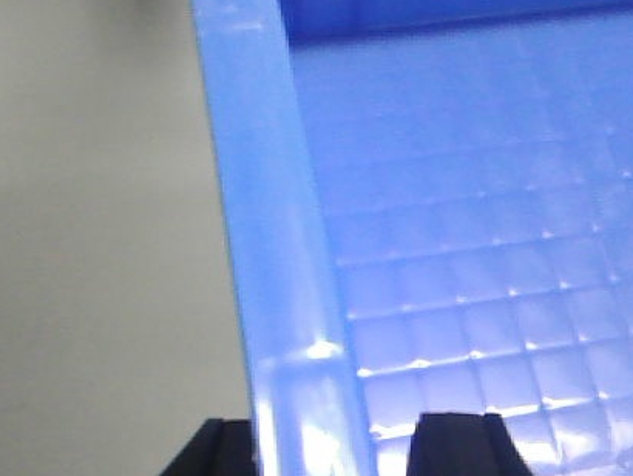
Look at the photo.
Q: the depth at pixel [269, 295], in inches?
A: 4.3 inches
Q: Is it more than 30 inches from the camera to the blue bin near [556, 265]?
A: no
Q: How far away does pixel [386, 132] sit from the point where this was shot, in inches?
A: 12.3 inches
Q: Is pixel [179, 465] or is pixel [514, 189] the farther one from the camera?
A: pixel [514, 189]
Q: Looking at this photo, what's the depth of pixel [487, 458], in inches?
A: 3.8 inches
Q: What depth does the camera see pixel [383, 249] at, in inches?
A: 11.3 inches
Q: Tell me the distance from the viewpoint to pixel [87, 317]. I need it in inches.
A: 47.6 inches
